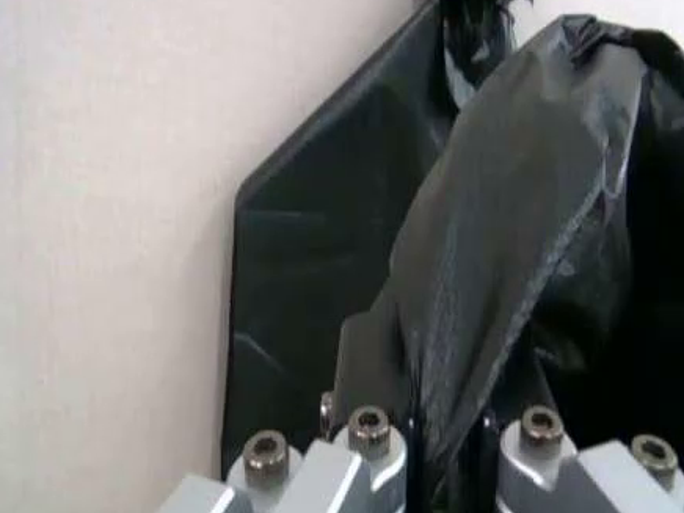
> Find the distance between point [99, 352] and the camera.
308 mm.
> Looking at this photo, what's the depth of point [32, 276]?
284 mm.
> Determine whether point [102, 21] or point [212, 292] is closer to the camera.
Point [102, 21].
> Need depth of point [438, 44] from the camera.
344 mm.
